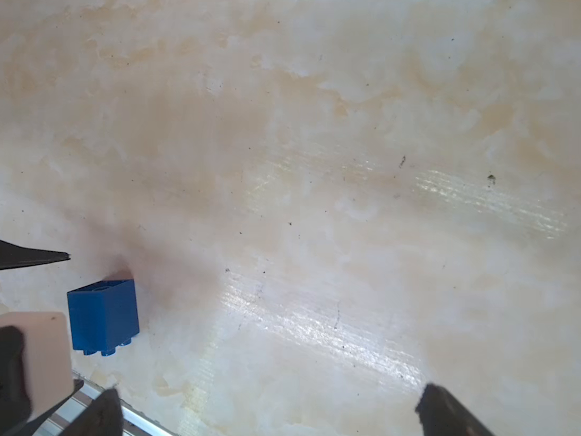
Is it the case that pixel column 115, row 401 is closer to the camera than pixel column 523, row 383? Return a boolean.
true

Checking: how far is pixel column 211, row 199 from pixel column 417, row 143? A rough figure will do. Tell me briefly.
Just about 13 centimetres.

What's the depth of pixel column 30, row 345 in this frame? A rough figure will do. Tell me briefly.
Estimated at 11 centimetres.

what is distance of pixel column 399, row 255 to the camera
A rough figure will do. Tell me briefly.
The camera is 21 centimetres from pixel column 399, row 255.

What's the camera's distance to pixel column 359, row 362? A rough figure will do. Tell me briefly.
I'd estimate 22 centimetres.

